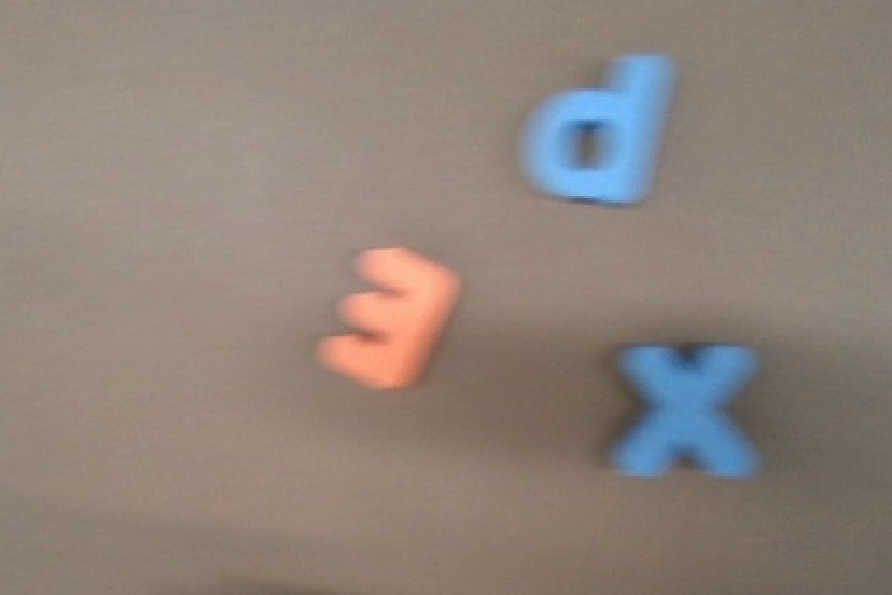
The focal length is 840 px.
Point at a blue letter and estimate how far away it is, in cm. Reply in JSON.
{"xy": [625, 113], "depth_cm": 19.0}
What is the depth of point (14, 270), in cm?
22.2
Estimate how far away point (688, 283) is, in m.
0.200
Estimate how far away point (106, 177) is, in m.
0.215
